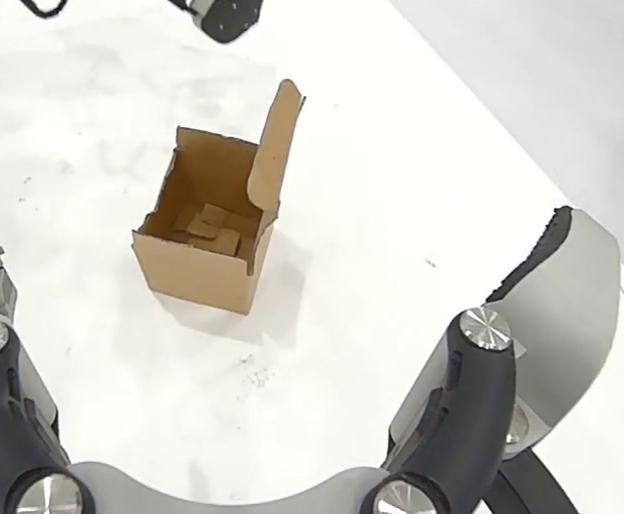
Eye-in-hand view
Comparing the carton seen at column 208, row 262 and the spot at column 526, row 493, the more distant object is the carton seen at column 208, row 262.
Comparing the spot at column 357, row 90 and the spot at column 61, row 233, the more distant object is the spot at column 357, row 90.
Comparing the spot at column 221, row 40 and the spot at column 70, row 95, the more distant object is the spot at column 70, row 95.
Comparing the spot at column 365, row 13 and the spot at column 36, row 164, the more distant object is the spot at column 365, row 13.
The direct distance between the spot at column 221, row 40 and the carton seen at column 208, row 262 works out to 0.175m.
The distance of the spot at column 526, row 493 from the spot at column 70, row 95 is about 0.488m.
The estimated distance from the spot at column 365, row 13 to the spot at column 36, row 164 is 0.386m.
